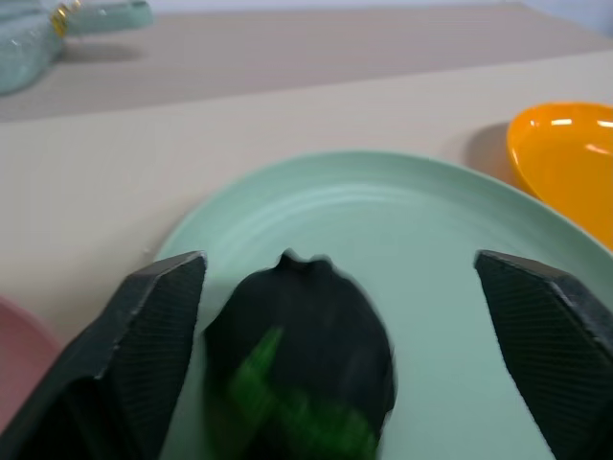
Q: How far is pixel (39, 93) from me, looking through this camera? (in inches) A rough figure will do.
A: 11 in
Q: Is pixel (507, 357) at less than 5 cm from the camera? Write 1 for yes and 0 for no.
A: 0
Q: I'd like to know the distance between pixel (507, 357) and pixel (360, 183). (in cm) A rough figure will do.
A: 13 cm
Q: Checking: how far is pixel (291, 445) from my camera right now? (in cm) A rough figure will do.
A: 8 cm
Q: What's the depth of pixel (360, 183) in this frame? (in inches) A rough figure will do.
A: 8 in
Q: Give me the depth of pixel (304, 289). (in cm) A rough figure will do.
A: 10 cm
